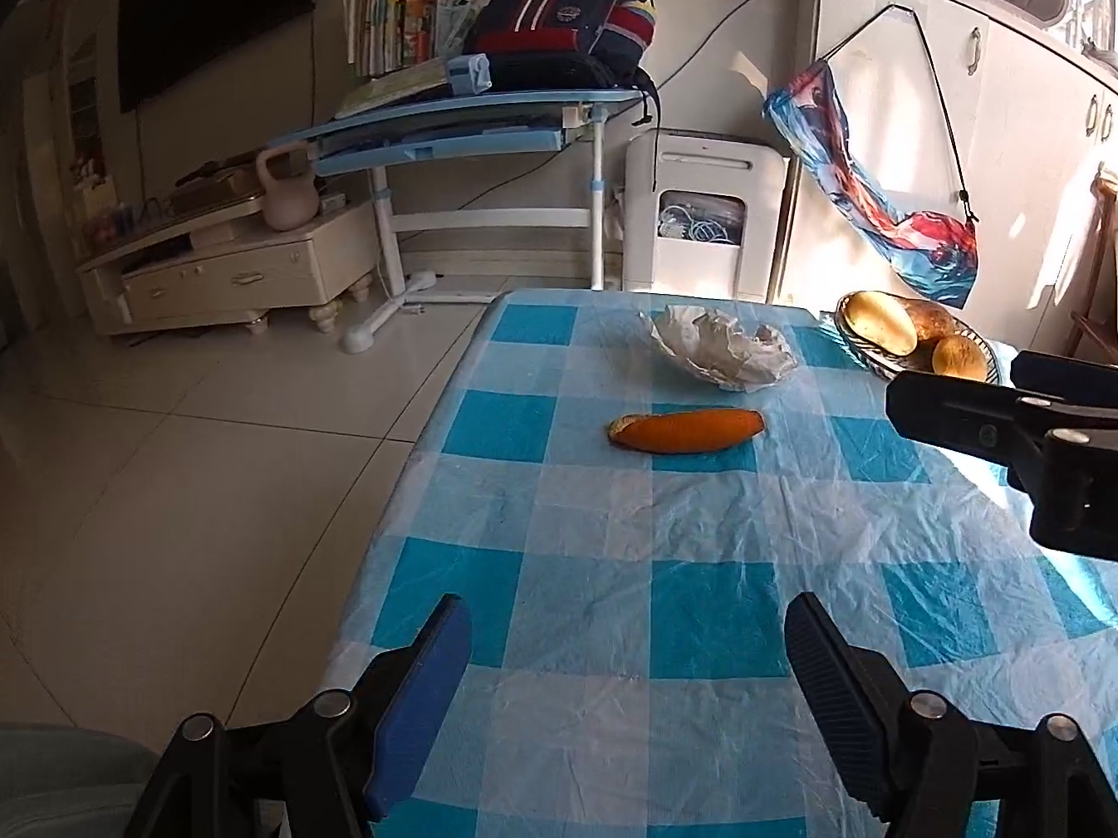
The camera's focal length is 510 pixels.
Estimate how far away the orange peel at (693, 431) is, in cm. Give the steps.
Actual span ≈ 8.2 cm
Endpoints: (608, 437), (764, 427)
Apparent span = √((764 − 608)² + (437 − 427)²) = 156 px
Distance from the camera = focal length × actual span / apparent span = 510 × 8.2 / 156 = 26.8 cm
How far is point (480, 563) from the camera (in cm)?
20.9
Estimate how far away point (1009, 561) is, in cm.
21.3
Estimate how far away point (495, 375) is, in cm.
30.6
